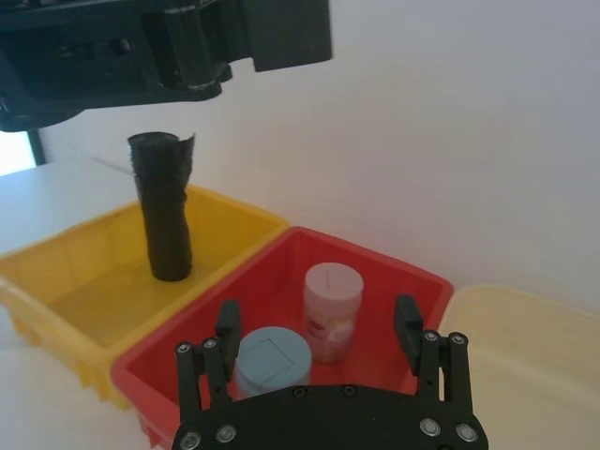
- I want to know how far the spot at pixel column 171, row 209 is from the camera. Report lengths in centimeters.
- Maybe 38.5 centimeters.
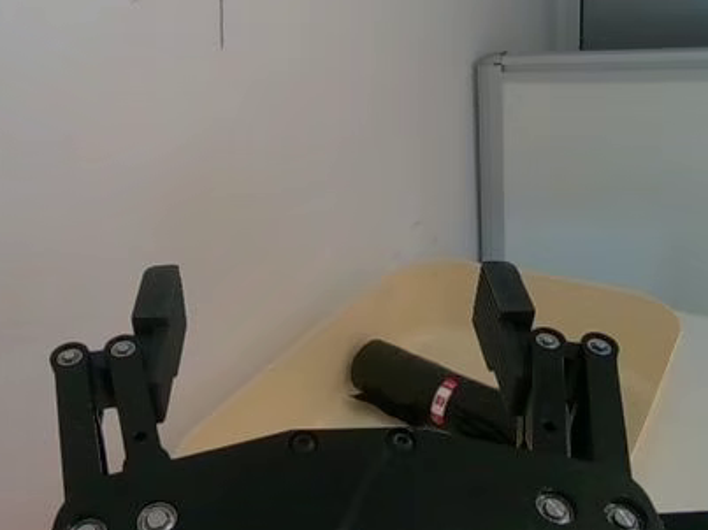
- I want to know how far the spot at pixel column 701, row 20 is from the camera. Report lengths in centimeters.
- Maybe 106.7 centimeters.
